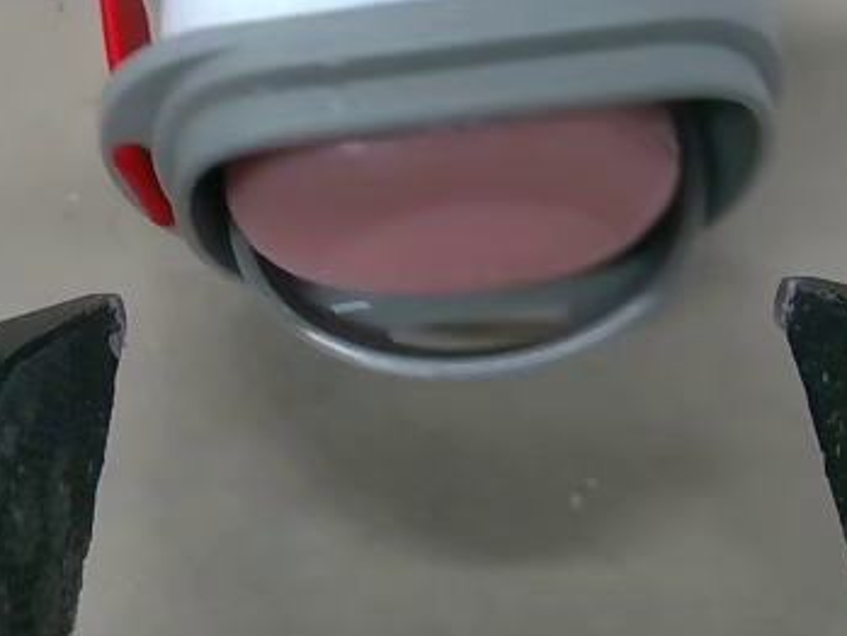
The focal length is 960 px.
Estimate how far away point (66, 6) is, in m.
0.149
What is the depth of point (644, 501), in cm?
11.6
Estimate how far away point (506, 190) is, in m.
0.097
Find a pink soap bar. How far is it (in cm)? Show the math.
Pixel: (510, 202)
Opposite edges: (249, 238), (678, 183)
Span in the image = √((678 - 249)² + (238 - 183)²) = 433 px
Real span ≈ 4.4 cm
Depth = focal length · real span / span in the image = 960 · 4.4 / 433 = 9.8 cm
